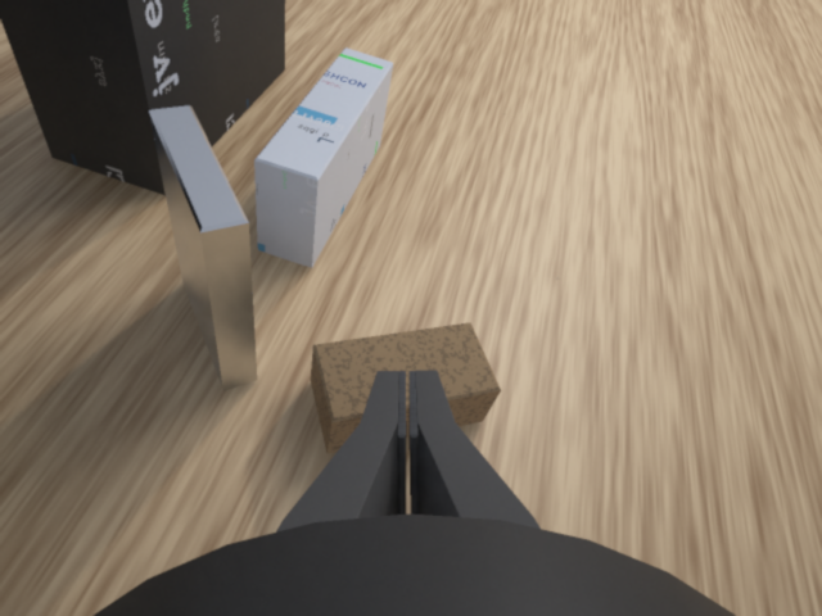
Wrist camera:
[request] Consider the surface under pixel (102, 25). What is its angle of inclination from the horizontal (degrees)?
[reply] approximately 90°
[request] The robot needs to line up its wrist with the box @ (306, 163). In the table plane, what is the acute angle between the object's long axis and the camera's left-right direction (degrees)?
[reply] approximately 75°
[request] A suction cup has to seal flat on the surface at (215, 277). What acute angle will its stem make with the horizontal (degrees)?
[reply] approximately 0°
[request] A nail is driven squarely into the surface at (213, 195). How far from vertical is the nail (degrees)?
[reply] approximately 0°
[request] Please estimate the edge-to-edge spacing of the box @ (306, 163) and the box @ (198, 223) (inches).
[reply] approximately 0.8 inches
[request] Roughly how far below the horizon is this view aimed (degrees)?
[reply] approximately 49°
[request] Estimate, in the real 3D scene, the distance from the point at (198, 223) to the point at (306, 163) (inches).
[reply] approximately 2.9 inches
